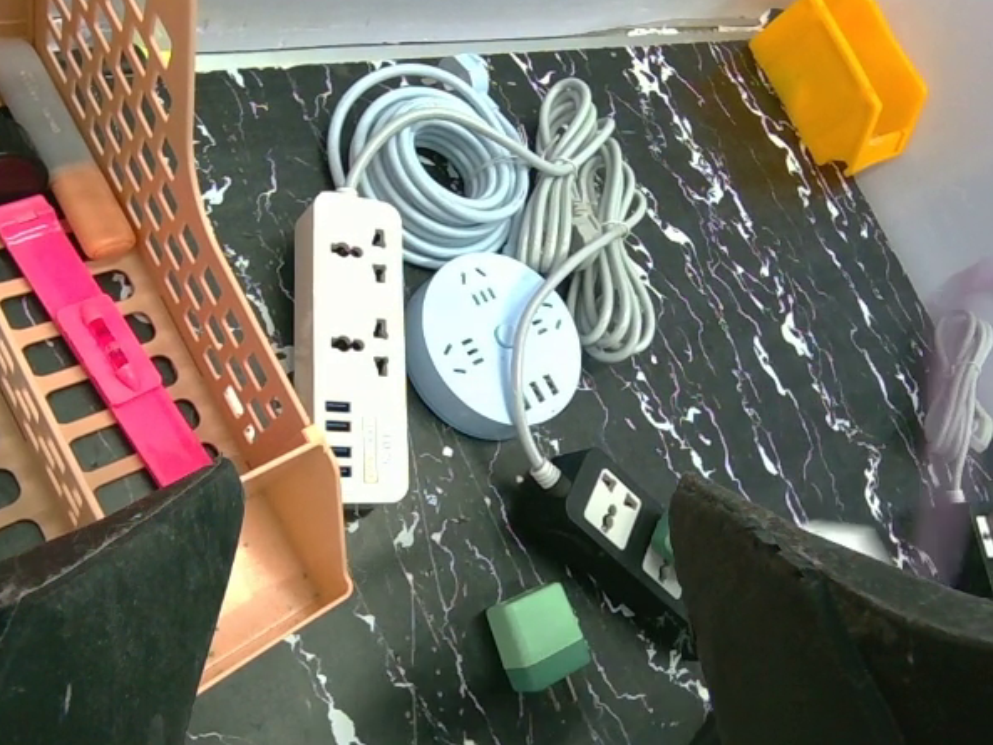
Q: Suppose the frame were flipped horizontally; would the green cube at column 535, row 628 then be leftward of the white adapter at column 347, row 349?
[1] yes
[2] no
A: 1
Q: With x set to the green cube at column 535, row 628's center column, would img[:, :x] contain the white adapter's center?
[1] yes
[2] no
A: 1
